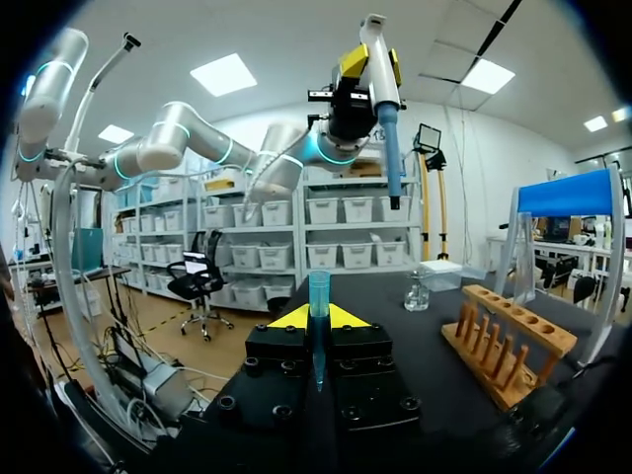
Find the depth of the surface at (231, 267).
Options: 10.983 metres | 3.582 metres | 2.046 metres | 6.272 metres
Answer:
2.046 metres
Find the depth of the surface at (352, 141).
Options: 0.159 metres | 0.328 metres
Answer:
0.328 metres
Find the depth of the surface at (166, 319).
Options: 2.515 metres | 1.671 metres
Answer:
1.671 metres
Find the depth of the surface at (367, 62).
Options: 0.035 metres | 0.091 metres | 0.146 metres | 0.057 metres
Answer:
0.146 metres
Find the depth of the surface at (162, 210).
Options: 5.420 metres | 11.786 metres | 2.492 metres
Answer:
2.492 metres
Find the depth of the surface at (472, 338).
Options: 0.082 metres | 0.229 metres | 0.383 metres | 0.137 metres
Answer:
0.229 metres
